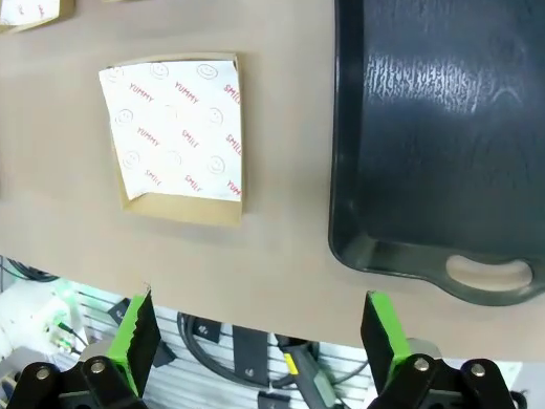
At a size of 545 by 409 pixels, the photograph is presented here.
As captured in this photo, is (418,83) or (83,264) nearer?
(418,83)

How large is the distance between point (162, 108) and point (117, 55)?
77mm

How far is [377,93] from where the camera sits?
27.6 centimetres

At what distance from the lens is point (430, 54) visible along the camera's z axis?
25.3 centimetres

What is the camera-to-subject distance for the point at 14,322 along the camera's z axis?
60.4 centimetres

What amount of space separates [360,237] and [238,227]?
11.6 cm

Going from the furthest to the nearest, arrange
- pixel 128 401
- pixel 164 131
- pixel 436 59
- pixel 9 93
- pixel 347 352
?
pixel 347 352 → pixel 9 93 → pixel 164 131 → pixel 436 59 → pixel 128 401

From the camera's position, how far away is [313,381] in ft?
1.782

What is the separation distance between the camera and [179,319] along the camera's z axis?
60.9 centimetres

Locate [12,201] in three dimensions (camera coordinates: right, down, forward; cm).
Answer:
(-37.5, -0.2, 46.0)

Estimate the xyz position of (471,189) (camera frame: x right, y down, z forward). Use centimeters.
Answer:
(16.1, -1.2, 27.9)

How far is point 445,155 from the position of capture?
27.6 centimetres

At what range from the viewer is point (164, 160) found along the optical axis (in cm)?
35.9

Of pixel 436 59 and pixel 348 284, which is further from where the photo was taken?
pixel 348 284

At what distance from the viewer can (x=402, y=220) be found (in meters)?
0.306

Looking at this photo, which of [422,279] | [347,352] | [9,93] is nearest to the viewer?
[422,279]

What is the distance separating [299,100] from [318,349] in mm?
395

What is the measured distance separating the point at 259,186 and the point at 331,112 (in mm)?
93

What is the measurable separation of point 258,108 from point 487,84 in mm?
189

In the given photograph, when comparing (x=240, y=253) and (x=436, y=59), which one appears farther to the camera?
(x=240, y=253)

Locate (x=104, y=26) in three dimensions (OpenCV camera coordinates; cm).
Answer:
(-16.7, -17.9, 32.6)

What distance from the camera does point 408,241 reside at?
1.019 ft

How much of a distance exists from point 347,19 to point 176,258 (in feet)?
0.950
